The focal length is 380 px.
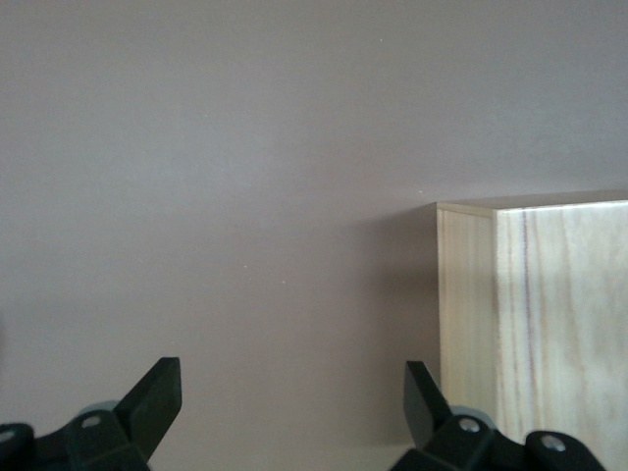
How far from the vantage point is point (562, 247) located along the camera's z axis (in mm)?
389

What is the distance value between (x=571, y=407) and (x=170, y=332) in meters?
0.568

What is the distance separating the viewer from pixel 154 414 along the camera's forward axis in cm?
12.6

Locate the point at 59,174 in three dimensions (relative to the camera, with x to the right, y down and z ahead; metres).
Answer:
(-0.411, -0.105, 0.601)

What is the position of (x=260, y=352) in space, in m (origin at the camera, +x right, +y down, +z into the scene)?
(-0.094, 0.188, 0.633)

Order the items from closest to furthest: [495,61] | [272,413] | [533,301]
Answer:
1. [533,301]
2. [495,61]
3. [272,413]

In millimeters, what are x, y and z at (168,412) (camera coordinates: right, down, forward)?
(-54, 63, 138)

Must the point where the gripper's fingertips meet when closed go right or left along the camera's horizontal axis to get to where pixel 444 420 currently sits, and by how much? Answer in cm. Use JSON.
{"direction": "right", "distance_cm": 4.9}

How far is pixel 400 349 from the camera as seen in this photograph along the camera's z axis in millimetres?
627

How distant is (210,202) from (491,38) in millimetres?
493

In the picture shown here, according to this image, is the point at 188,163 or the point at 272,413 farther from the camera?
the point at 272,413

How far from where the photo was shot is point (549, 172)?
23.03 inches

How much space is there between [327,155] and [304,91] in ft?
0.333

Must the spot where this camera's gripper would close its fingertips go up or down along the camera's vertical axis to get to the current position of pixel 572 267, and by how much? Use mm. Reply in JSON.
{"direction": "up", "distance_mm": 34}

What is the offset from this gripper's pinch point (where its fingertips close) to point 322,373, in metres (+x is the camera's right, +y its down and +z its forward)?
(0.019, 0.161, 0.471)

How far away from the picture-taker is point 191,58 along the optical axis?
574 millimetres

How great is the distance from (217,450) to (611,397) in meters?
0.586

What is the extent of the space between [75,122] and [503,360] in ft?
2.245

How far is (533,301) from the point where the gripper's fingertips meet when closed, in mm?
332

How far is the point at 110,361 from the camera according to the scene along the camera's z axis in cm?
64.1

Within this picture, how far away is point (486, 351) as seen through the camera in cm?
43.6

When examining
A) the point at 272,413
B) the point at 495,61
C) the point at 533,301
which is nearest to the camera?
the point at 533,301

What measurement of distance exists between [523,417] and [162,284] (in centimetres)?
53.7

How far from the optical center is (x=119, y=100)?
23.00 inches

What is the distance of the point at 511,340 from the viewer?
1.321 ft

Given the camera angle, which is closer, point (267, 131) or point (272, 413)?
point (267, 131)
